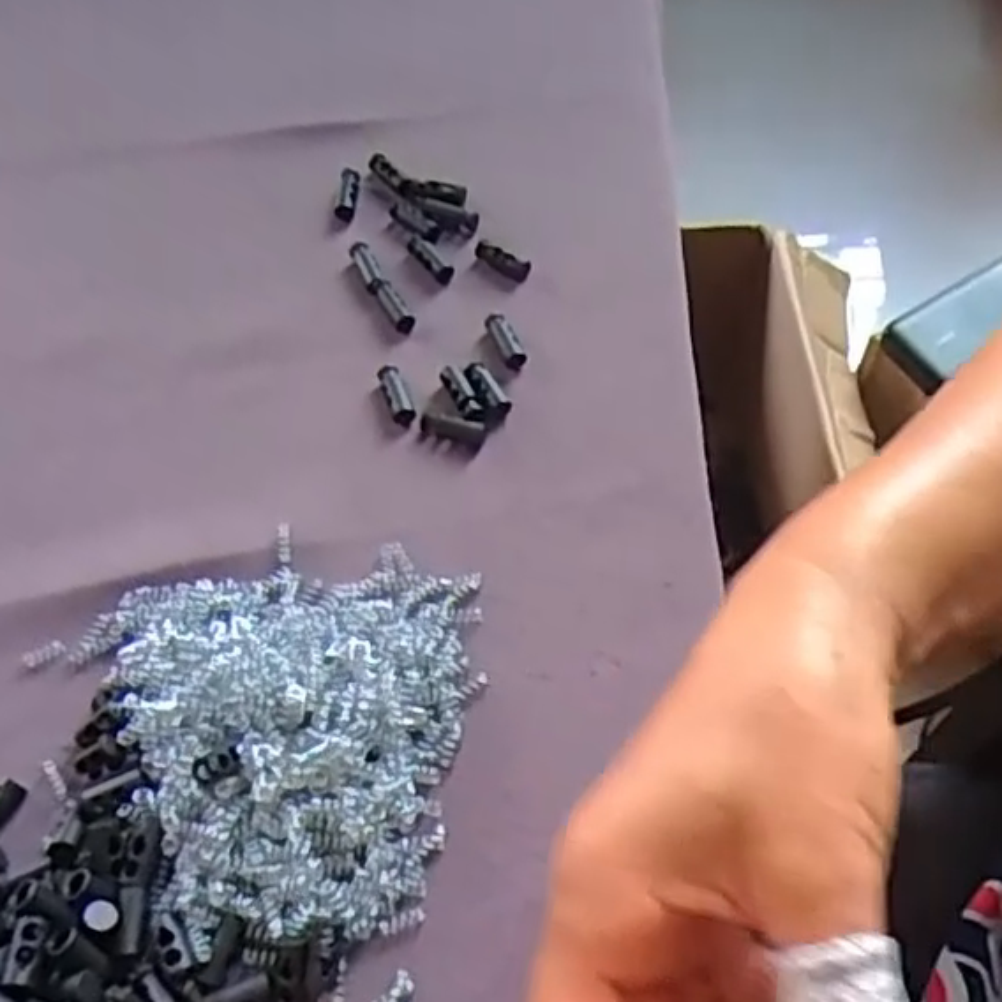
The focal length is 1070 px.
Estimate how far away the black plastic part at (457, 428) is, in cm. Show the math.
Endpoints: (420, 421), (486, 434)
True size ≈ 2.5 cm
Size in the image = sqrt((486 - 420)^2 + (434 - 421)^2) = 67 px
Distance from the camera = focal length * true size / size in the image = 1070 * 2.5 / 67 = 39.9 cm
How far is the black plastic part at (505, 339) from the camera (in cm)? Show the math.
Endpoints: (490, 314), (521, 369)
True size ≈ 2.5 cm
Size in the image = sqrt((521 - 490)^2 + (369 - 314)^2) = 63 px
Distance from the camera = focal length * true size / size in the image = 1070 * 2.5 / 63 = 42.5 cm
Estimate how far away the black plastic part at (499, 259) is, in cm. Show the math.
Endpoints: (475, 247), (529, 275)
True size ≈ 2.5 cm
Size in the image = sqrt((529 - 475)^2 + (275 - 247)^2) = 61 px
Distance from the camera = focal length * true size / size in the image = 1070 * 2.5 / 61 = 43.9 cm
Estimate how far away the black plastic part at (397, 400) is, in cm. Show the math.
Endpoints: (383, 365), (409, 428)
True size ≈ 2.6 cm
Size in the image = sqrt((409 - 383)^2 + (428 - 365)^2) = 68 px
Distance from the camera = focal length * true size / size in the image = 1070 * 2.6 / 68 = 40.9 cm
